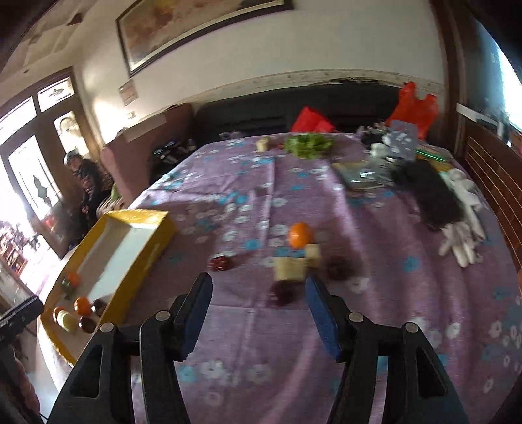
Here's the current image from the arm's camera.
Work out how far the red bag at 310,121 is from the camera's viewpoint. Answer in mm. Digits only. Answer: 937
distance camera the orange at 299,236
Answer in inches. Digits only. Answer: 9.8
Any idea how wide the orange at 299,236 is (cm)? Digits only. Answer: 3.0
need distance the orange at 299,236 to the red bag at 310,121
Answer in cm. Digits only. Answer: 91.7
